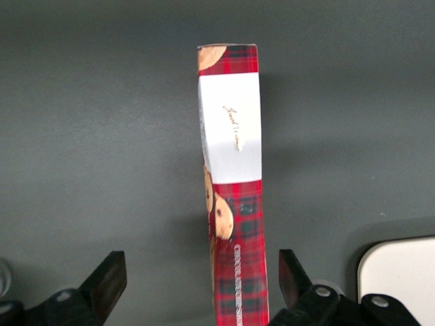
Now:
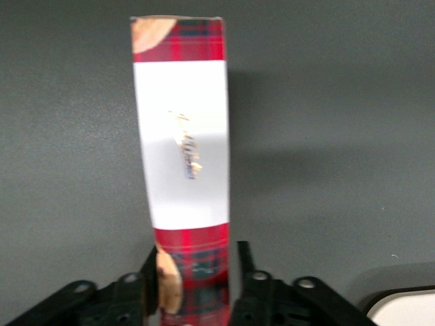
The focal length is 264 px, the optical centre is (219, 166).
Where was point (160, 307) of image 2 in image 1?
[217, 236]
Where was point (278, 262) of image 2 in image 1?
[292, 220]
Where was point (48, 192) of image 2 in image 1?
[118, 170]
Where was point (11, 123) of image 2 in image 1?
[90, 118]
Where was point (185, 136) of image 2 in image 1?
[233, 123]
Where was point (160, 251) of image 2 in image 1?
[218, 198]
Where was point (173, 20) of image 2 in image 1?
[225, 47]
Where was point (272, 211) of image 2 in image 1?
[287, 181]
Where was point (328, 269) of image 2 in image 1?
[331, 225]
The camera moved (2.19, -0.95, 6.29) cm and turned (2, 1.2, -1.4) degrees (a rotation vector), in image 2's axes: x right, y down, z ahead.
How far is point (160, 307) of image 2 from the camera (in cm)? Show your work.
Same point in image 1: (217, 236)
Lens distortion: small
Corrected for the turn = (217, 236) rotated by (-2, -1.2, 1.4) degrees = (210, 246)
Shift in y = 246 - 307 = -61 px
Pixels from centre = 246 - 166 = 80 px
Depth = (focal length * move down - pixels from centre * move ahead) / shift = (264 * (-0.95) - 80 * 6.29) / (-61) = (-250.8 - 503.2) / (-61) = -754 / (-61) = 12.4 cm
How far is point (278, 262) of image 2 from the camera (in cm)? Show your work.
Same point in image 1: (292, 220)
Lens distortion: small
Corrected for the turn = (292, 220) rotated by (-2, -1.2, 1.4) degrees = (285, 231)
Shift in y = 231 - 262 = -31 px
Pixels from centre = 231 - 166 = 65 px
Depth = (focal length * move down - pixels from centre * move ahead) / shift = (264 * (-0.95) - 65 * 6.29) / (-31) = (-250.8 - 408.85) / (-31) = -659.65 / (-31) = 21.3 cm
